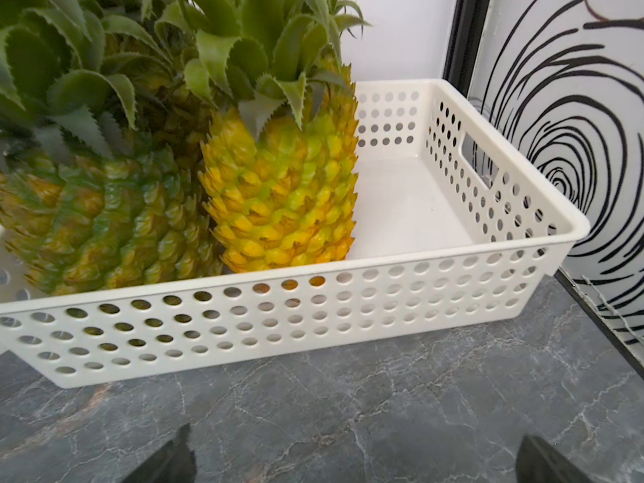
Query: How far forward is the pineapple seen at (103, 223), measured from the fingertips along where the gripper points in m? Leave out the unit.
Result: 0.084
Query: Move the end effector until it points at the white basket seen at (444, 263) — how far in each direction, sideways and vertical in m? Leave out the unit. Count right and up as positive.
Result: +0.049, +0.001
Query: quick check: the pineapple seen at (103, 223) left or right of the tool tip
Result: left
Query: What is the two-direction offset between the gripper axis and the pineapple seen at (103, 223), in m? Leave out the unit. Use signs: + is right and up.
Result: -0.119, +0.032
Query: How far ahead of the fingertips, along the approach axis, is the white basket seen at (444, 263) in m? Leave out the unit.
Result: 0.110
